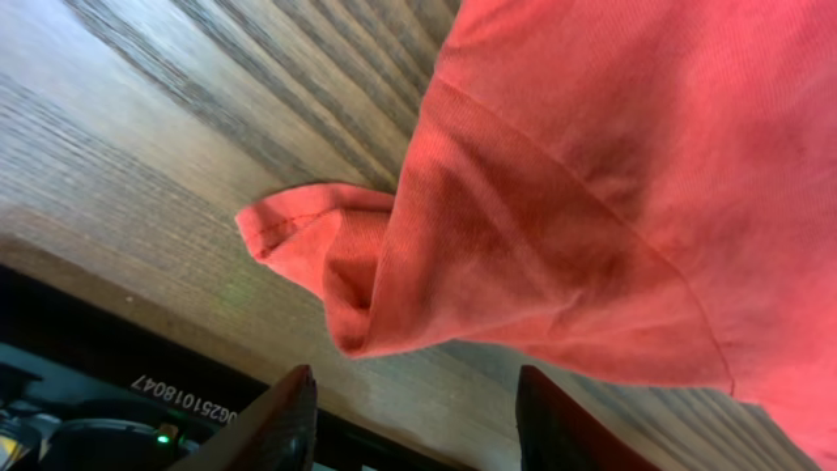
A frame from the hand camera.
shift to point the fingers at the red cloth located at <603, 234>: 5.2 centimetres to the right; 2.1 centimetres up.
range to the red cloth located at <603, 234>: 11.9 centimetres.
